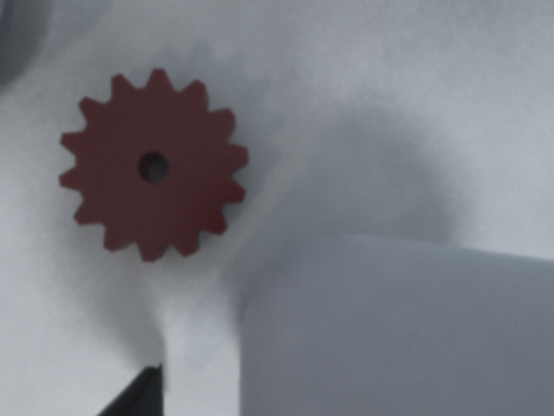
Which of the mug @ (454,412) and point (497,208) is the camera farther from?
That's point (497,208).

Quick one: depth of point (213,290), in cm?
Somewhere near 10.9 cm.

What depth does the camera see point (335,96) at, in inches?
Estimated at 4.5 in.

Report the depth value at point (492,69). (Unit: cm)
Around 12.0 cm.

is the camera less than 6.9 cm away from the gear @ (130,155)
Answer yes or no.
no

